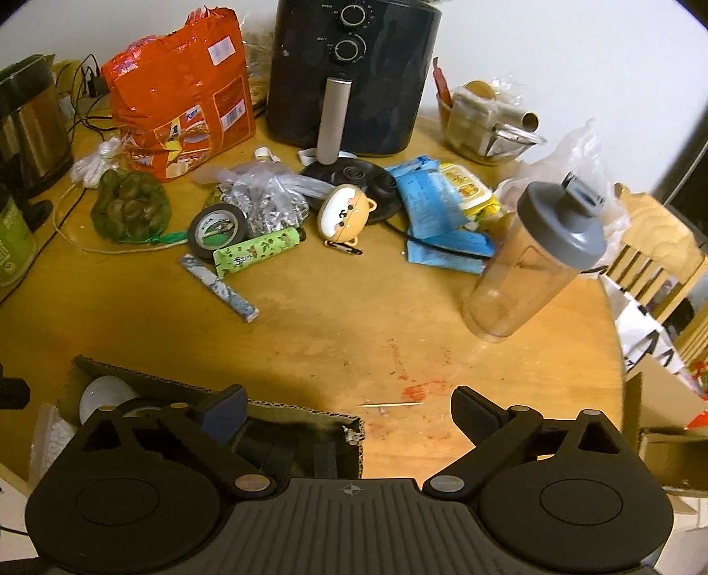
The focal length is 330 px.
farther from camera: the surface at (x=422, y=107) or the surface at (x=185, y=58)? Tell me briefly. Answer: The surface at (x=422, y=107) sits farther back.
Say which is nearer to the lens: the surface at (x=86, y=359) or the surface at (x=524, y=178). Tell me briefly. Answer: The surface at (x=86, y=359) is nearer.
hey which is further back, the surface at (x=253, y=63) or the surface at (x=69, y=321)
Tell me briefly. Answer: The surface at (x=253, y=63), it's more distant.
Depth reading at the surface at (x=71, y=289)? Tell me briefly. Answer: Roughly 29.8 cm from the viewpoint.
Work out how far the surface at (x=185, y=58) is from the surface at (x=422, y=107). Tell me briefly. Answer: Roughly 56.3 cm in a straight line.
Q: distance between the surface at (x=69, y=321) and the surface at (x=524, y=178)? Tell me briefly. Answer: Just about 66.3 cm.
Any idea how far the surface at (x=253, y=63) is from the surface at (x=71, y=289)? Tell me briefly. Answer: Around 56.9 cm.
